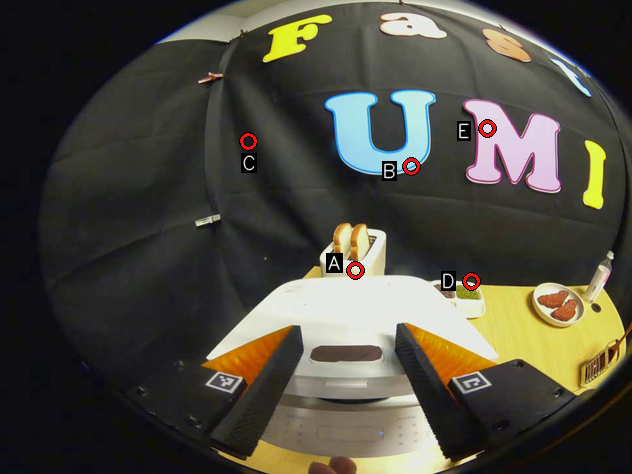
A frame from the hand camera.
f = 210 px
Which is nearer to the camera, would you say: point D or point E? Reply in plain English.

In the comparison between point D and point E, the closer to the camera is point E.

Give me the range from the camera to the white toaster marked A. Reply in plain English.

Along the camera's viewing axis, the white toaster marked A is 0.410 m out.

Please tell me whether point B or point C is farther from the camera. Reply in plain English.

Between point B and point C, the greater distance from the camera belongs to point C.

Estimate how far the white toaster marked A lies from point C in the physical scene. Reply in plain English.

Point C and the white toaster marked A are 0.635 m apart.

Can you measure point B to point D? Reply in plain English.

The Euclidean distance from point B to point D measures 0.472 m.

